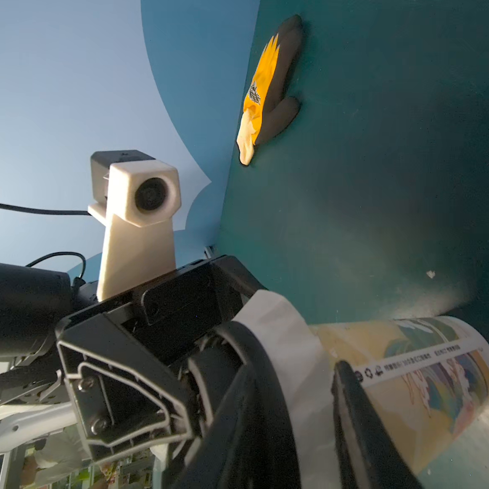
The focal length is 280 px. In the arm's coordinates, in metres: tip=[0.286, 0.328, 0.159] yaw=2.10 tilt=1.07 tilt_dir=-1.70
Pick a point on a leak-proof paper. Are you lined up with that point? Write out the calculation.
Leak-proof paper: pixel (286, 334)
Going straight down, the gripper lands at: (378, 369)
Offset right in the image: about -0.009 m
Offset up in the image: about 0.016 m
Image right, in the arm's axes = (cos(yaw), sin(yaw)) = (cos(2.10), sin(2.10)) = (-0.505, 0.863)
Image up, in the arm's axes = (-sin(yaw), cos(yaw)) = (-0.863, -0.505)
Move = offset right * image right + offset up * image up = -0.009 * (-0.505, 0.863) + 0.016 * (-0.863, -0.505) = (-0.009, -0.016) m
Target = tip + move = (0.286, 0.328) + (-0.009, -0.016) = (0.277, 0.312) m
Length of the move = sqrt((-0.009)^2 + (-0.016)^2) = 0.018 m
Lined up (within 0.02 m)? 0.018 < 0.02, so yes
